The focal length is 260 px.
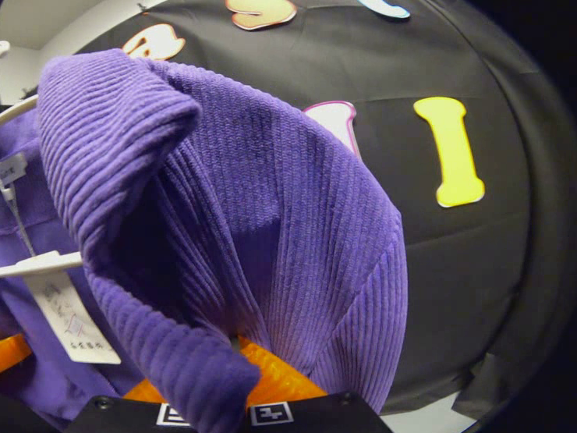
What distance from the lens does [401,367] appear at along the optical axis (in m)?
0.586

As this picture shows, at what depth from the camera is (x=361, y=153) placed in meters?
0.490

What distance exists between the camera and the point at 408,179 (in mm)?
488

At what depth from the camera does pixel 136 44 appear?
0.499 meters

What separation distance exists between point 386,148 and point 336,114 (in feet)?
0.431

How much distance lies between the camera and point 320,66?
19.08 inches

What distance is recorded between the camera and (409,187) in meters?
0.490

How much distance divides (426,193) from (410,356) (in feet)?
1.726

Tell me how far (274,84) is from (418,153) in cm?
36.0

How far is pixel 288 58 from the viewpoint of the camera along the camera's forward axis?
48.8cm

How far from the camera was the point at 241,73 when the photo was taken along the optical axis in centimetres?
50.0

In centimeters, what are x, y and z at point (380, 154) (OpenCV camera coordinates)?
(20.0, -14.4, 48.8)

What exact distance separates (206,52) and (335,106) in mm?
374

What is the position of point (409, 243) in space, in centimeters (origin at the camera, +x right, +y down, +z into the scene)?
(27.8, 6.4, 51.0)

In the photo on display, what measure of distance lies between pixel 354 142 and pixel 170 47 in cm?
58.5

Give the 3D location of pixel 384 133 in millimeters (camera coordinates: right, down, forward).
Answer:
(216, -198, 482)

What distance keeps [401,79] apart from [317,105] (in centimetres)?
24.6

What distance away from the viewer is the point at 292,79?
49.4 cm
